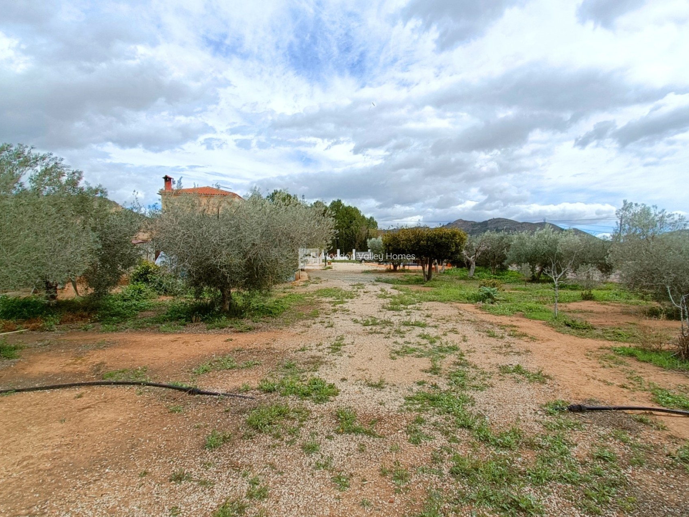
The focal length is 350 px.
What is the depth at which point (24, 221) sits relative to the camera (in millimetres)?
6490

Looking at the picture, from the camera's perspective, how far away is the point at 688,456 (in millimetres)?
3169

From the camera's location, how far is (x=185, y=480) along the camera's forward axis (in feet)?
9.77

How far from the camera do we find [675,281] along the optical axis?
9.41 m

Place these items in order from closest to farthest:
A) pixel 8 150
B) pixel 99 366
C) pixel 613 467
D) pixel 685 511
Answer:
1. pixel 685 511
2. pixel 613 467
3. pixel 99 366
4. pixel 8 150

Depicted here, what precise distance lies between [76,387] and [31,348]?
3.16m

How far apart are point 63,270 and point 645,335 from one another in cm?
1235

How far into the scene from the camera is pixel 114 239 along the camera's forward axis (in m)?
9.97

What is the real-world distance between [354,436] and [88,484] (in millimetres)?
2295

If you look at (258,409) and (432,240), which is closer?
(258,409)

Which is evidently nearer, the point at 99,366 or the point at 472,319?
the point at 99,366

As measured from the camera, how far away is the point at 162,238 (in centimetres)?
851

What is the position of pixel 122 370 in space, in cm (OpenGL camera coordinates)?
(-347, -176, -563)

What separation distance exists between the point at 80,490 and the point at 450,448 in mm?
3160

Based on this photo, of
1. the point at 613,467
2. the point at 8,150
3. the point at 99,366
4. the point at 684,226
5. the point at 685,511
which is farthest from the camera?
the point at 684,226

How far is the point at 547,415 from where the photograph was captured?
4.05 metres

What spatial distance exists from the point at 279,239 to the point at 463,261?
22113 mm

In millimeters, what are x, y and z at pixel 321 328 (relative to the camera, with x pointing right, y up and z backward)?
(-566, -1730, -8753)

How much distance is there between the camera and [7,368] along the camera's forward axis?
5.84 m

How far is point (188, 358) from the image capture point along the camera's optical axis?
20.9 feet

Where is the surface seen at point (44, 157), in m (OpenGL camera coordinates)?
(-7.25, 2.43, -8.79)

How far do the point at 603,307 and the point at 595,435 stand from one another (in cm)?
1096

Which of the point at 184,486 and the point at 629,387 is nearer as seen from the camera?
the point at 184,486
